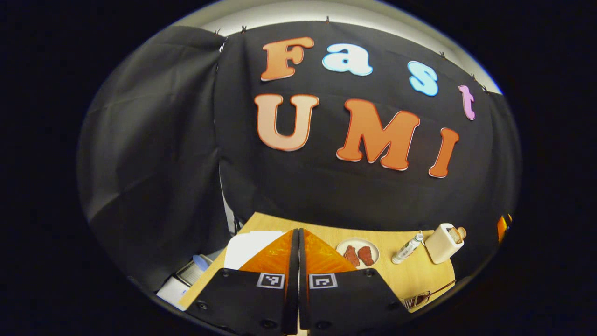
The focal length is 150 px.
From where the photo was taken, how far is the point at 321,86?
0.572m

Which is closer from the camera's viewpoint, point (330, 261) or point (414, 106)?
point (330, 261)

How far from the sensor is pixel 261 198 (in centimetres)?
92.0

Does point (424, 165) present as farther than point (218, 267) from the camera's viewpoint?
Yes

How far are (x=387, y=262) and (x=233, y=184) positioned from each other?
105.5cm

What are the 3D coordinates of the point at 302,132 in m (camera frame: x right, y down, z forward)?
(0.012, -0.196, 0.674)

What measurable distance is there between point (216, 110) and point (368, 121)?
2.780 ft

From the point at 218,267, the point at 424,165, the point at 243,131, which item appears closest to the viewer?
the point at 218,267

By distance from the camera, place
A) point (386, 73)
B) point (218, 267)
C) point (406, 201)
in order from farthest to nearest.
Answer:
point (406, 201) → point (386, 73) → point (218, 267)

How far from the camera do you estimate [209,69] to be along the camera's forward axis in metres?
0.582

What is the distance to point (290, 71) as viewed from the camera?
57.8 centimetres

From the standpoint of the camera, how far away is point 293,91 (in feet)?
2.024

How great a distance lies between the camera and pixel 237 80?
2.187 ft

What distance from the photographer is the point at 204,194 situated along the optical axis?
31.62 inches

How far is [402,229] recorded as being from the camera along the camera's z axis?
2.252ft

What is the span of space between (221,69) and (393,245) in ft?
4.930

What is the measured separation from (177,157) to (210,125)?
30.8 centimetres

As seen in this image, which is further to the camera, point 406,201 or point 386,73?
point 406,201

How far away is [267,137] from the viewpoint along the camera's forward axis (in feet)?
2.443

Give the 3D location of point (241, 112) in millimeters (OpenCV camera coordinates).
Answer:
(-325, -367, 751)

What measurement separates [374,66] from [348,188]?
70.0 cm

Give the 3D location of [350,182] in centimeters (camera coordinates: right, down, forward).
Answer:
(24.9, 7.1, 69.1)

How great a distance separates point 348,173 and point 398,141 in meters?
0.300
